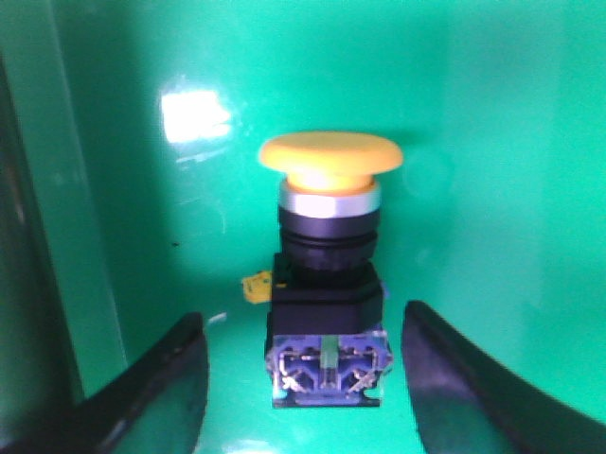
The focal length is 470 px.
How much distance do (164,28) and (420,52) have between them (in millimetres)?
71

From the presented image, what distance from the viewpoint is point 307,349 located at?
0.12m

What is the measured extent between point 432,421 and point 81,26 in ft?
0.42

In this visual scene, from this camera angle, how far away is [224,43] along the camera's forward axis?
0.13m

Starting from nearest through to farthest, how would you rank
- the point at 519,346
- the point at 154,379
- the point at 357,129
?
the point at 154,379 → the point at 357,129 → the point at 519,346

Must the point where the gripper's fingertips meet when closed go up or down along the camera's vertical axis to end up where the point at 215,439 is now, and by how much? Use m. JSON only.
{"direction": "down", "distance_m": 0.045}

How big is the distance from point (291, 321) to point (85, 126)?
0.08 meters

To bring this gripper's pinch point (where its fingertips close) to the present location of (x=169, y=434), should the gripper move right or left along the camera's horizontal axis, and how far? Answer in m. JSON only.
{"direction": "left", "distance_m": 0.027}

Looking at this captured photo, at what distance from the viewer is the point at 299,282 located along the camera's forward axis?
121 millimetres

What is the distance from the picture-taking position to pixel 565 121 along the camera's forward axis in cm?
14.0

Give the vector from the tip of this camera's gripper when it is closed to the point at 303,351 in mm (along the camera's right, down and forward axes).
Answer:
(-2, 4, 8)

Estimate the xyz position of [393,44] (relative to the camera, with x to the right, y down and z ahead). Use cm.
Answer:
(2.6, -4.8, 13.1)

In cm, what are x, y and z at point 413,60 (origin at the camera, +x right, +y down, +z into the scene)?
(3.2, -4.4, 13.3)

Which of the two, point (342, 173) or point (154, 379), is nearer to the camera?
point (154, 379)

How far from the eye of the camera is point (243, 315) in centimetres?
14.9

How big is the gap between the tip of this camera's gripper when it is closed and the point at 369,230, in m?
0.03

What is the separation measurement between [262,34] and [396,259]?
0.08 m

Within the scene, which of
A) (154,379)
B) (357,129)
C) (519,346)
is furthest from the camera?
(519,346)

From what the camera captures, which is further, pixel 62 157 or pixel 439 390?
pixel 62 157

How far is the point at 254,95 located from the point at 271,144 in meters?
0.02

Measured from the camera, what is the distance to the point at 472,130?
0.455 ft

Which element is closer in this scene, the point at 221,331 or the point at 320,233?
the point at 320,233

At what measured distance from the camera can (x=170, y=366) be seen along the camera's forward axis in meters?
0.09

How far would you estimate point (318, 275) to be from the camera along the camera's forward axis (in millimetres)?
120

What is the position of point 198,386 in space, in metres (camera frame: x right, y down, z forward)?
(-0.022, 0.037, 0.103)

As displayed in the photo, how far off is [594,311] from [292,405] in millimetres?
104

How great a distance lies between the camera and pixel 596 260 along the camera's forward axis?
0.15 metres
